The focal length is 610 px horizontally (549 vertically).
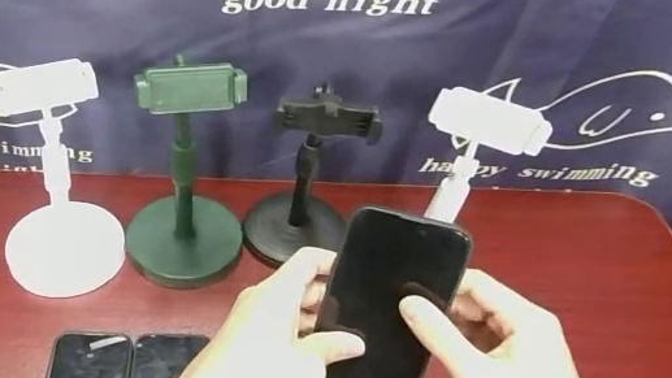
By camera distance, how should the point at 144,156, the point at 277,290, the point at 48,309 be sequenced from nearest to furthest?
the point at 277,290, the point at 48,309, the point at 144,156

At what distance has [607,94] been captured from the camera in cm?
69.9

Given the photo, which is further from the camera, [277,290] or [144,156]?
[144,156]

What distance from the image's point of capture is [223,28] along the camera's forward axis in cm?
53.9

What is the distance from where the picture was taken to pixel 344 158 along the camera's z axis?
2.319 ft

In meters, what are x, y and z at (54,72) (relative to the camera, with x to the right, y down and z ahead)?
(-0.209, -0.099, 0.427)

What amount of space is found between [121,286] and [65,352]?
0.306ft

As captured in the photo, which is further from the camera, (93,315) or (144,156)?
(144,156)

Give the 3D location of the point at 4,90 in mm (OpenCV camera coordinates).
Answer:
(-244, -82, 415)

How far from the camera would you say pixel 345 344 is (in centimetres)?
40.2

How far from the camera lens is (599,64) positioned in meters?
0.638

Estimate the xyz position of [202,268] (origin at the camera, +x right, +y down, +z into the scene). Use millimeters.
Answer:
(-132, 90, 604)

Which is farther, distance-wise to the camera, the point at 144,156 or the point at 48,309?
the point at 144,156

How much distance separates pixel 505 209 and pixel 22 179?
579mm

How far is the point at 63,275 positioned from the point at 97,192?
0.154 metres

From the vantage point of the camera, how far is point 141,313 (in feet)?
1.868

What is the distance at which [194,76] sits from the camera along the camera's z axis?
1.368ft

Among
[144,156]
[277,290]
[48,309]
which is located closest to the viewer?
[277,290]

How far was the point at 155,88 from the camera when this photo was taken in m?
0.410

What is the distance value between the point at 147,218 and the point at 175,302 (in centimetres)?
11.2

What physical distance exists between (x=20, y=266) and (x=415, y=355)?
1.268 feet

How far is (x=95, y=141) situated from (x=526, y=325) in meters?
0.466

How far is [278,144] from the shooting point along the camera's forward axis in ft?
2.257
